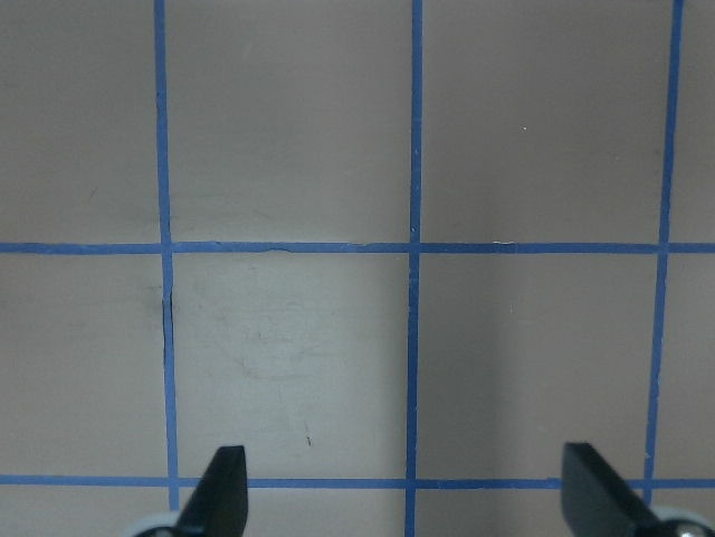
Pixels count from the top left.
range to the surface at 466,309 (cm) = 50.9
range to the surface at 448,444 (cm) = 52.2
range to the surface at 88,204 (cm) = 50.0
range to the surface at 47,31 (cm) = 48.5
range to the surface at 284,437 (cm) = 52.2
